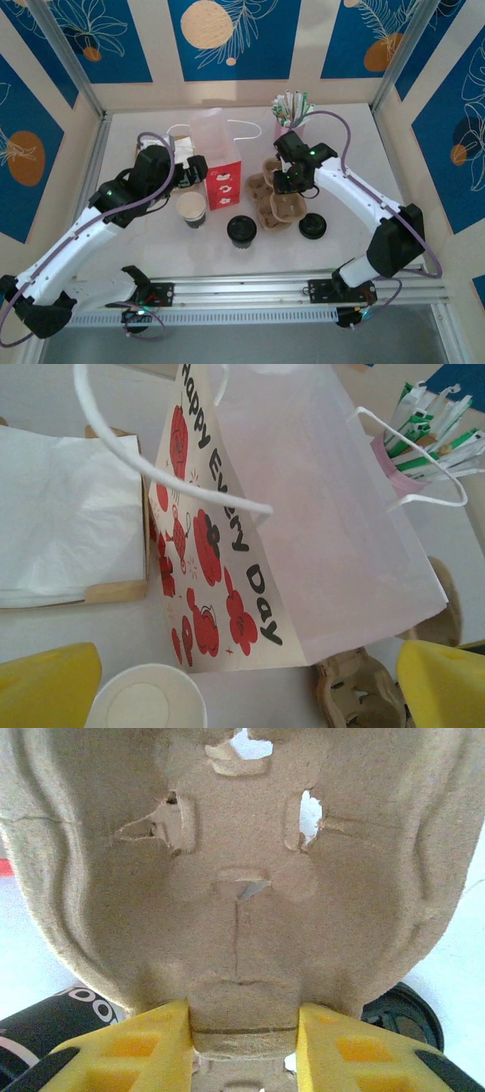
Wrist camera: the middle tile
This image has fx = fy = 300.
**How far is the shallow wooden tray at column 114, row 589 displaced sideways from the gripper fingers?**
13.7 cm to the left

